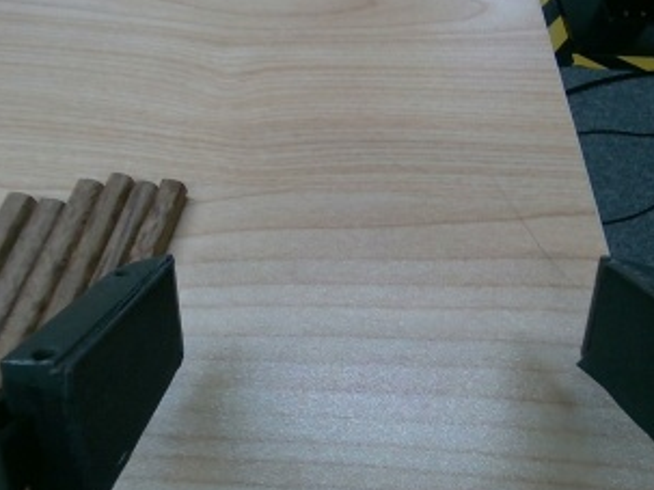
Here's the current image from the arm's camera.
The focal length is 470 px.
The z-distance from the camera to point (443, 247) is 12.5 cm.
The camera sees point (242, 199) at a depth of 13.4 cm.
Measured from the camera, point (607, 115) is 97.1 cm away.
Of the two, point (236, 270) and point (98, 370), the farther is point (236, 270).
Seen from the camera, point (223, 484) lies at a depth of 9.8 cm.
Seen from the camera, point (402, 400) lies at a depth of 10.5 cm.
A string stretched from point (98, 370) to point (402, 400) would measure 6.6 cm.
